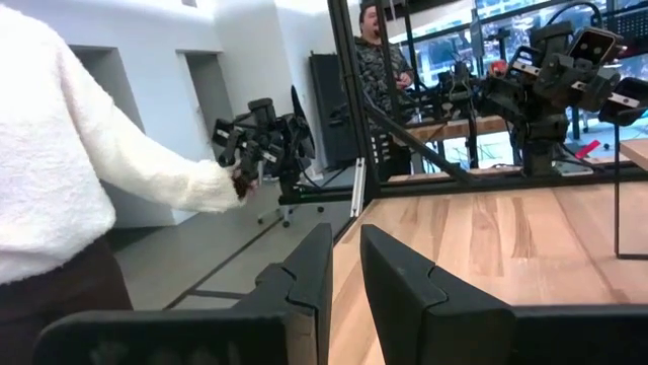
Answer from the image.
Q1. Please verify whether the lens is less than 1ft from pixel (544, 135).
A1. nope

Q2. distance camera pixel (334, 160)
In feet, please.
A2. The camera's distance to pixel (334, 160) comes out to 17ft.

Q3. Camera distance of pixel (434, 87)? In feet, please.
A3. The camera depth at pixel (434, 87) is 7ft.

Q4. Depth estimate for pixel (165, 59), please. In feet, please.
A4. The camera depth at pixel (165, 59) is 13ft.

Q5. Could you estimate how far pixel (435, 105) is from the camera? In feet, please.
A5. The image puts pixel (435, 105) at a depth of 7ft.

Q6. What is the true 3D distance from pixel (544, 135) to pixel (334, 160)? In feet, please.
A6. The segment joining pixel (544, 135) and pixel (334, 160) has a length of 15ft.

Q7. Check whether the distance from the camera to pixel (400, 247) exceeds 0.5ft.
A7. nope

